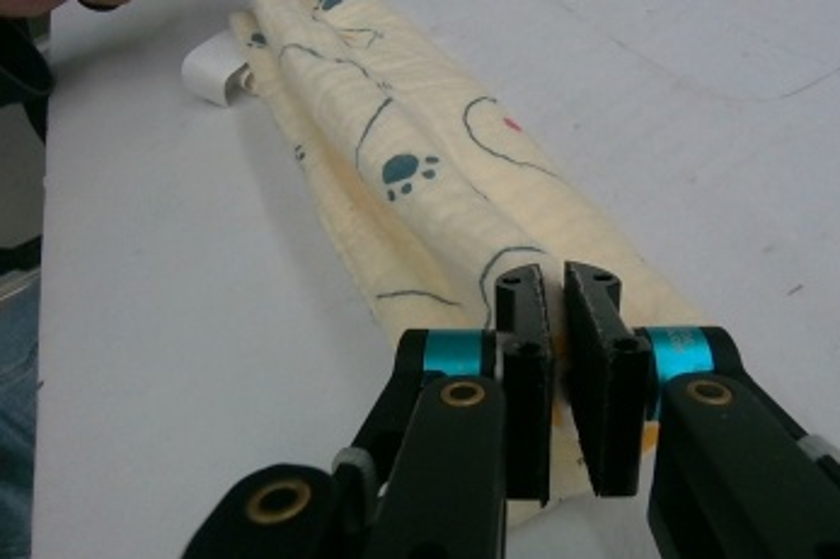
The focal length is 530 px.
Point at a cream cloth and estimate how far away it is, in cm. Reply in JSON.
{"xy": [451, 206], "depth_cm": 14.7}
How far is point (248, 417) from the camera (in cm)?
16.0
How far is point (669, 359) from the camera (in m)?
0.079
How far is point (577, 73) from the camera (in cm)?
21.4
